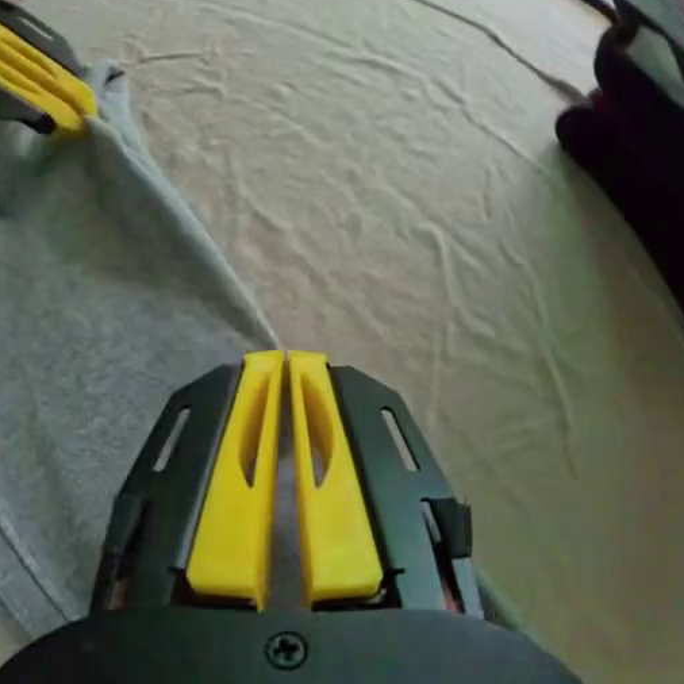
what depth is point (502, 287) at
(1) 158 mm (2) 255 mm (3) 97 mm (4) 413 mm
(2) 255 mm
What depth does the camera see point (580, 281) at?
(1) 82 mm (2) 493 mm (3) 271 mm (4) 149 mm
(3) 271 mm
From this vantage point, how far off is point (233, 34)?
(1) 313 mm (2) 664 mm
(1) 313 mm
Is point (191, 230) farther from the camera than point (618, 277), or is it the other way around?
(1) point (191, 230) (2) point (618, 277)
(2) point (618, 277)
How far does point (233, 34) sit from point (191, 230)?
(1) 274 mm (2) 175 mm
(1) 274 mm
